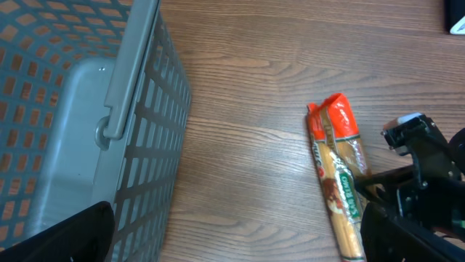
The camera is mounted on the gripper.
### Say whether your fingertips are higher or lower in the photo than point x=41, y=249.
Higher.

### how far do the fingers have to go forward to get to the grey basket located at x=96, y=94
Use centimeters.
35.7 cm.

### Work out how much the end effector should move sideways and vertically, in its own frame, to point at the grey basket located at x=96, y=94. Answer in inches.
10.2 in left, 2.3 in down.

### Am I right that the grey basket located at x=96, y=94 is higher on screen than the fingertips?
Yes.

